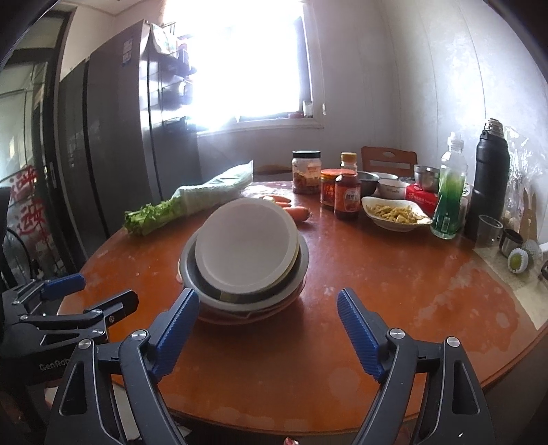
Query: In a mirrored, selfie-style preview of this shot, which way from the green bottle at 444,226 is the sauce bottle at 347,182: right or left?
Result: right
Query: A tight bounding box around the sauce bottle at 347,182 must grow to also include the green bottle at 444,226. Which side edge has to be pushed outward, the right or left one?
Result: right
